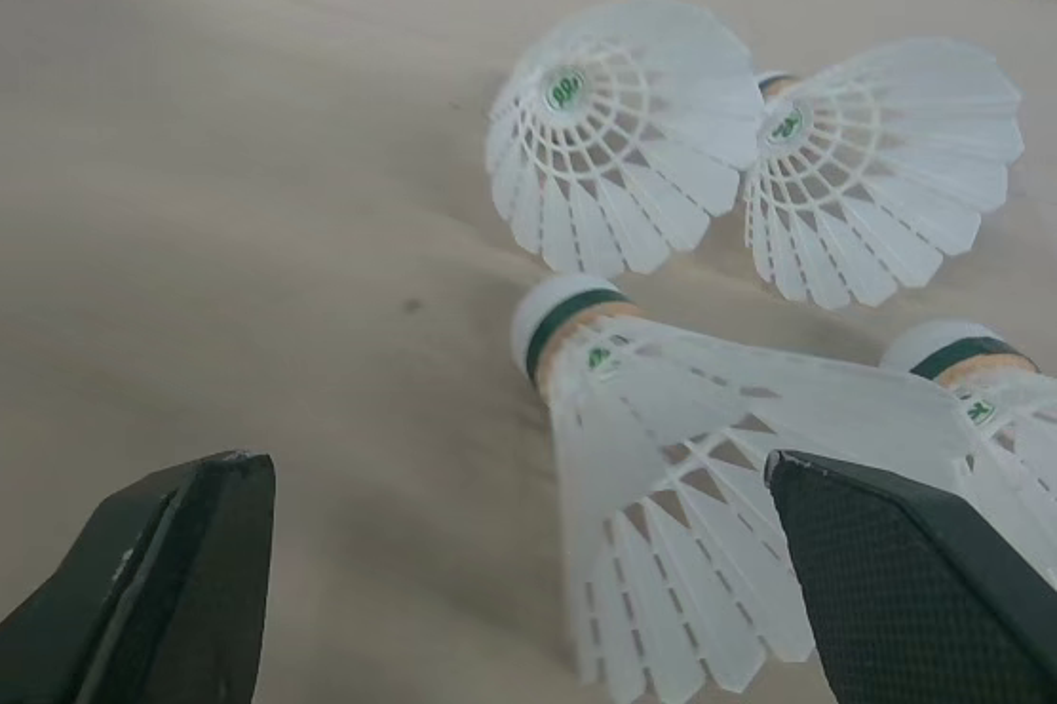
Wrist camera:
(1) To avoid crossing, the arm entering from the image's right edge should take which object, the white lid or the white shuttlecock? Return JSON.
Solution: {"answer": "the white lid"}
(2) If the image were displayed upside down on a monitor, which of the white lid or the white shuttlecock would a viewer see further down the screen? Return JSON.
Solution: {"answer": "the white shuttlecock"}
(3) If sunlight bounced off a mirror at the white shuttlecock and landed on the white lid, which way in the frame would the reflected light travel, left or right? Return JSON.
Solution: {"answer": "right"}
